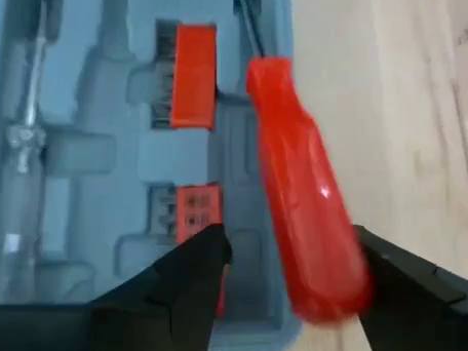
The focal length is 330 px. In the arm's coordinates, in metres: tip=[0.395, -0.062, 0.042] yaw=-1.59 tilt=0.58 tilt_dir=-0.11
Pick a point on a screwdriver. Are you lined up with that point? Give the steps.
Screwdriver: at (305, 218)
Spot straight below the gripper: (288, 241)
Offset right in the picture ≈ 0.001 m
Offset up in the picture ≈ 0.004 m
Picture right, in the arm's axes = (cos(yaw), sin(yaw)) = (cos(-1.59), sin(-1.59)) = (-0.019, -1.000)
Picture up, in the arm's axes = (-sin(yaw), cos(yaw)) = (1.000, -0.019)
Move = offset right · picture right + offset up · picture up = 0.001 · (-0.019, -1.000) + 0.004 · (1.000, -0.019) = (0.004, -0.001) m
Goal = tip + move = (0.395, -0.062) + (0.004, -0.001) = (0.399, -0.063) m
Distance to move = √(0.004² + (-0.001)²) = 0.004 m
Lined up (within 0.02 m)? 0.004 < 0.02, so yes
